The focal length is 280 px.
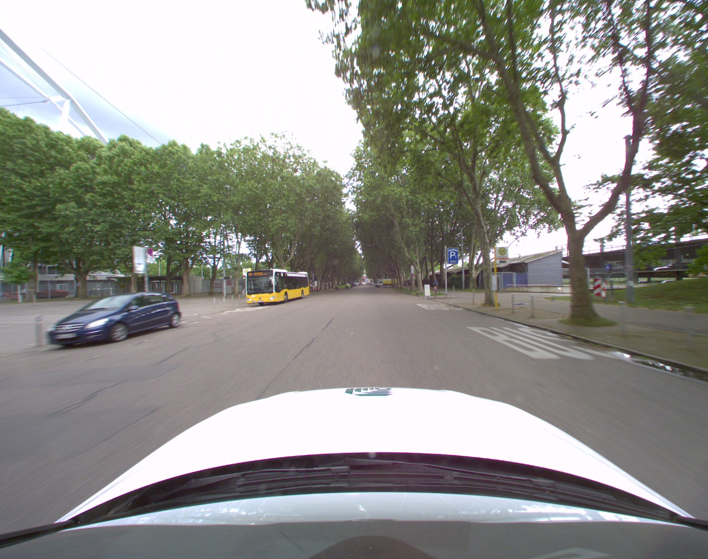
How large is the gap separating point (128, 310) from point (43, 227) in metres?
38.1

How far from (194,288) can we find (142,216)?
22255 millimetres

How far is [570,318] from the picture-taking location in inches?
372

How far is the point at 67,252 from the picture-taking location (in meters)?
38.2

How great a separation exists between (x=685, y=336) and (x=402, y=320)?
25.7 ft

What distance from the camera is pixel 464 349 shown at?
619cm

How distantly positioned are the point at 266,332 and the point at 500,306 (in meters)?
12.9

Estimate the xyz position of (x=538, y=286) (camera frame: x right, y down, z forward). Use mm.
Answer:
(20884, 856, 31209)

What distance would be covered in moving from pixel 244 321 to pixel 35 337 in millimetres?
7444

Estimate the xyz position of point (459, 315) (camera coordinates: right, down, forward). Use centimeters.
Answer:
(494, 166, 1307)

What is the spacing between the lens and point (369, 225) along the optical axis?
42482mm

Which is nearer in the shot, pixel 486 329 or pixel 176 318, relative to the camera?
pixel 486 329

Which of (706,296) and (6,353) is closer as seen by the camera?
(6,353)

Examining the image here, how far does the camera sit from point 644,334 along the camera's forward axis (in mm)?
7296

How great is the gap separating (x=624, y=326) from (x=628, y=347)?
117 inches

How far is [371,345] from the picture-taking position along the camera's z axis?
6736 mm

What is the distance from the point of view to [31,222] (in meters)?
34.3

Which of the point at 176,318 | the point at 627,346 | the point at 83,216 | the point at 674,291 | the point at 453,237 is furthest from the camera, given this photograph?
the point at 453,237

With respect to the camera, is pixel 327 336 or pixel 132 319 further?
pixel 132 319

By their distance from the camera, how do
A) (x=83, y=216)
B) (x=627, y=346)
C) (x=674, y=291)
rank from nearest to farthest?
(x=627, y=346) → (x=674, y=291) → (x=83, y=216)

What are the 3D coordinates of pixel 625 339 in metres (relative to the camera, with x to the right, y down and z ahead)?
(6.89, 1.52, 6.93)

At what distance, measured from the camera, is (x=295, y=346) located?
6876 mm

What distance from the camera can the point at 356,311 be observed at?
14930mm
